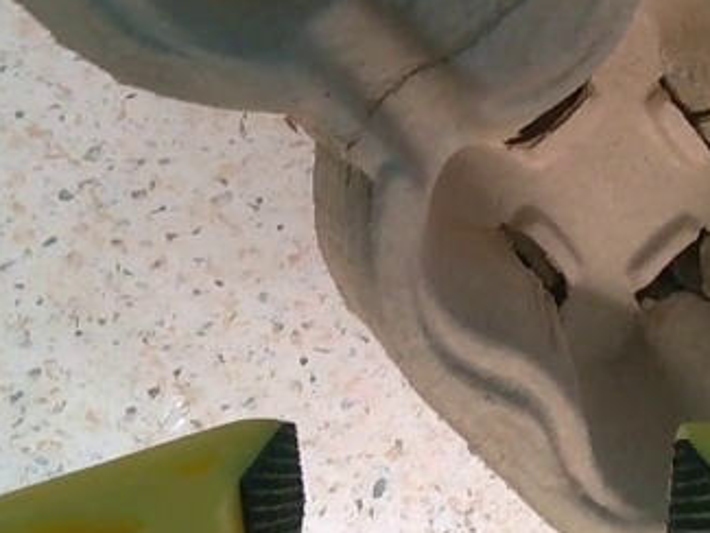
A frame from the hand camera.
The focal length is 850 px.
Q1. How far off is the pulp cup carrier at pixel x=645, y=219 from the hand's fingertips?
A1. Approximately 0.105 metres.

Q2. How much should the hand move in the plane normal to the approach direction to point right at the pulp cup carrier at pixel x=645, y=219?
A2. 0.036 metres right, 0.026 metres down.

